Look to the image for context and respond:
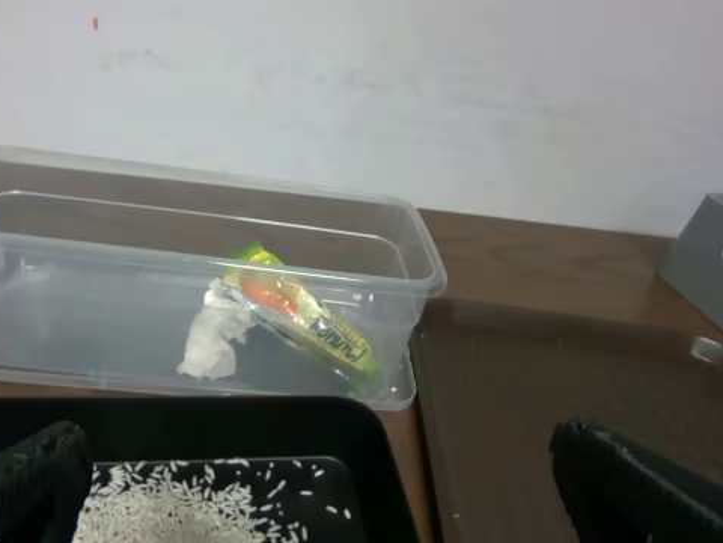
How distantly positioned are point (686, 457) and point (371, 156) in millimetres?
407

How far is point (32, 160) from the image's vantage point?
13.26 inches

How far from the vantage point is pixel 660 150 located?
24.52 inches

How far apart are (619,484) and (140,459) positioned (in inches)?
9.74

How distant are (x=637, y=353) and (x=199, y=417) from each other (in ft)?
1.227

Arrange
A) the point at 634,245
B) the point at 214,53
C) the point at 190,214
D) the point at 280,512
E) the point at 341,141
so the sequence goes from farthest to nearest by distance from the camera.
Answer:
1. the point at 634,245
2. the point at 341,141
3. the point at 214,53
4. the point at 190,214
5. the point at 280,512

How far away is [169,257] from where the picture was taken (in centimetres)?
24.5

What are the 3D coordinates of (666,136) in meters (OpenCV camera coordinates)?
(0.363, -0.161, 0.614)

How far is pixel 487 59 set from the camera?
21.34 inches

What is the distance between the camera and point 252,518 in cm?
24.2

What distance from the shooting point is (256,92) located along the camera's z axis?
528 millimetres

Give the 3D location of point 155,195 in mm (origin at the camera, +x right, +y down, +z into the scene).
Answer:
(-158, -58, 363)

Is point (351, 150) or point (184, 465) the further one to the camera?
point (351, 150)

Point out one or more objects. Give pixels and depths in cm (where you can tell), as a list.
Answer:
- snack wrapper [308, 317]: 28.0 cm
- clear tub [134, 166]
- tissue [217, 340]: 28.5 cm

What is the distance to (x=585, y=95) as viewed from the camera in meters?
0.577

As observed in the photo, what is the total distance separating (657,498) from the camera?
0.073 meters

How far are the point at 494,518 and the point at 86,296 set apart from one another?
0.256 meters

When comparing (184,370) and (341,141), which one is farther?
(341,141)
